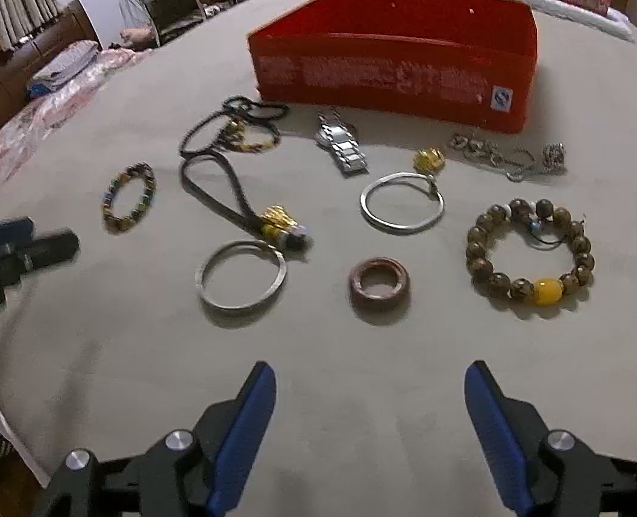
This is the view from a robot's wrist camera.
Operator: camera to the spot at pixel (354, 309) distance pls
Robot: About 17.5 centimetres.
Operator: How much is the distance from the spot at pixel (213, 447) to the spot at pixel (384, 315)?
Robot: About 11.1 centimetres.
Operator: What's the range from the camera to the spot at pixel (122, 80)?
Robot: About 50.6 centimetres.
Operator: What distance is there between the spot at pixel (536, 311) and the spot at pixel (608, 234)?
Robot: About 8.7 centimetres.
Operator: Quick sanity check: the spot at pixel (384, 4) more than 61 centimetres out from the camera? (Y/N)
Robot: N.
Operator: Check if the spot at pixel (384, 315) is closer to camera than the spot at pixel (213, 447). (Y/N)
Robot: N.
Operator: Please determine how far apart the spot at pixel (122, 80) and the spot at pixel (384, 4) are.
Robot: About 42.6 centimetres.
